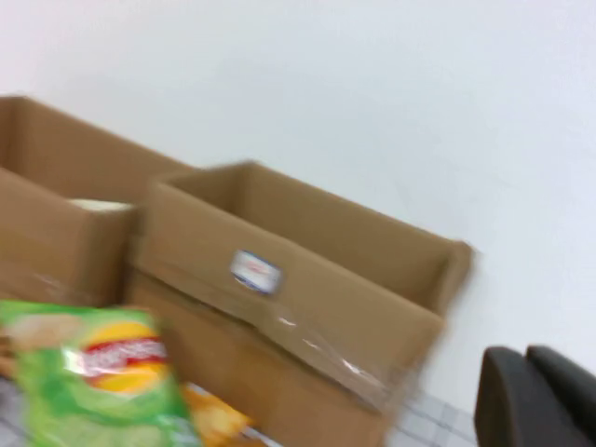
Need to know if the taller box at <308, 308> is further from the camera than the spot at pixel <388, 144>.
No
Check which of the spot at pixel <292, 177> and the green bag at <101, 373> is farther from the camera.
spot at pixel <292, 177>
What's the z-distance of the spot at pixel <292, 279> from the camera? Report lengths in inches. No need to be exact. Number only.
17
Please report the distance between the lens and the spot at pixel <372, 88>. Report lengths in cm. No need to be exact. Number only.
57
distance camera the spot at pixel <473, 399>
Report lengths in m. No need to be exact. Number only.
0.63
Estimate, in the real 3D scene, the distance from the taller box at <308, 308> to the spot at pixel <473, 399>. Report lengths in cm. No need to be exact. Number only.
30
